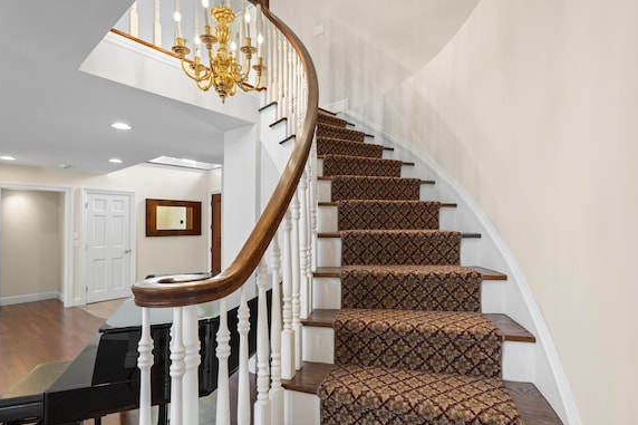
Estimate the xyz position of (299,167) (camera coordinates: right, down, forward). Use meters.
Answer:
(-0.08, -0.18, 1.41)

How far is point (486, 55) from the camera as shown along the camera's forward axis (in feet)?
6.64

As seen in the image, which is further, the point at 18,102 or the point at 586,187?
the point at 18,102

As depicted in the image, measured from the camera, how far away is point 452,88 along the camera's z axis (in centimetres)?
252

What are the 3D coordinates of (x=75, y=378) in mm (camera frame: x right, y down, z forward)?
(-1195, 818, 1734)

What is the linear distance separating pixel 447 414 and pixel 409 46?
324cm

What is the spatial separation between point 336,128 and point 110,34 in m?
1.81

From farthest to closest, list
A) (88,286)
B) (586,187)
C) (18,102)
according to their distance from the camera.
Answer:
(88,286) → (18,102) → (586,187)

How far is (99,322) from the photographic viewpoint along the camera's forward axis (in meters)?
5.31

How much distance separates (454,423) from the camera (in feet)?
3.75

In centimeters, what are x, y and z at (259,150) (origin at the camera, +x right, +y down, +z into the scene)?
(-57, -60, 339)

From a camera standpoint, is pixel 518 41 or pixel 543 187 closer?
pixel 543 187

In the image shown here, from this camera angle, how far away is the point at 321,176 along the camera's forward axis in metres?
2.59

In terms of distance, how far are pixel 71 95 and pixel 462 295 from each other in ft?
9.76

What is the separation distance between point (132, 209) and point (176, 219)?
2.84 ft

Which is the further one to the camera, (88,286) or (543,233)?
(88,286)

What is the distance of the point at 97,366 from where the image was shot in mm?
1702

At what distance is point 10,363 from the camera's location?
377 cm

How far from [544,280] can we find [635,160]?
67 cm

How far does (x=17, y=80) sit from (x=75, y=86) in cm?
32

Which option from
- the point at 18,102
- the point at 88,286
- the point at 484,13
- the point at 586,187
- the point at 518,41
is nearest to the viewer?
the point at 586,187

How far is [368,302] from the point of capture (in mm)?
1778

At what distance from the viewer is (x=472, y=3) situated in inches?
112
